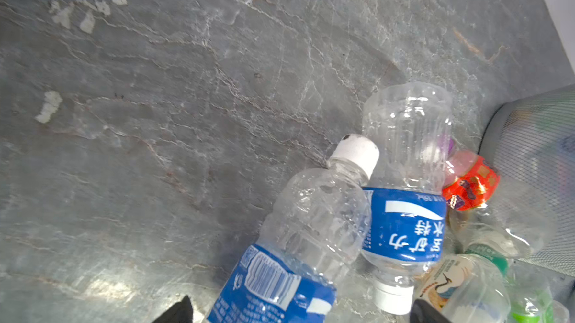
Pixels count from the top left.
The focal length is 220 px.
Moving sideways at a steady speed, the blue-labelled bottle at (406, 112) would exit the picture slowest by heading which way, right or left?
Left.

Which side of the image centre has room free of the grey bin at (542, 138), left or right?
Left.

